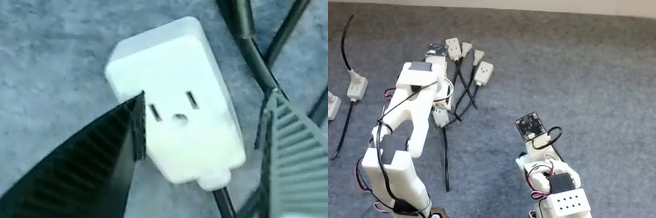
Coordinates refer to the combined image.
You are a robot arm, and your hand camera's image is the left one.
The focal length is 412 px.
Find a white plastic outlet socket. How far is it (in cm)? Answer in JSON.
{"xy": [173, 79], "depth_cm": 12.2}
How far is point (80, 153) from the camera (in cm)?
10.3
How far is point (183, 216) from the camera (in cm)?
15.5
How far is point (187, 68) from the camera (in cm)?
12.0
